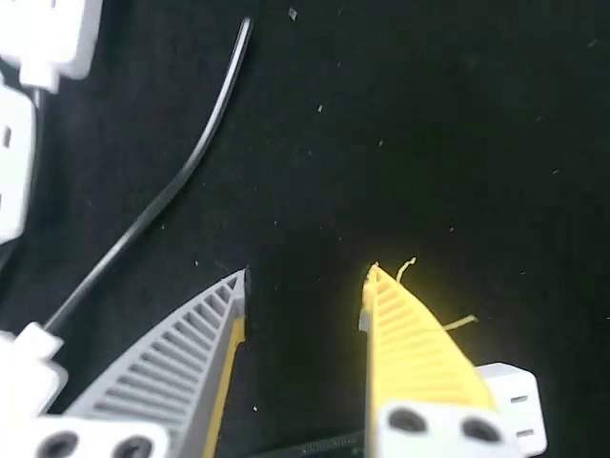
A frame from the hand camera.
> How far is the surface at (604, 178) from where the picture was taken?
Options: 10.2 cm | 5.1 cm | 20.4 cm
20.4 cm
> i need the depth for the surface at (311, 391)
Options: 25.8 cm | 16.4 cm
16.4 cm
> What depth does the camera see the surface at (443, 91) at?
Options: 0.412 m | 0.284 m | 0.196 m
0.196 m
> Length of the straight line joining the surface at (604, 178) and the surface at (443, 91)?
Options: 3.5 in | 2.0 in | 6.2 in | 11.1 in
3.5 in
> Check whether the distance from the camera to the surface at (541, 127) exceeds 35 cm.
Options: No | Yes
No
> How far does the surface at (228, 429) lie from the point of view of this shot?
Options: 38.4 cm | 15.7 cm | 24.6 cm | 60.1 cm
15.7 cm
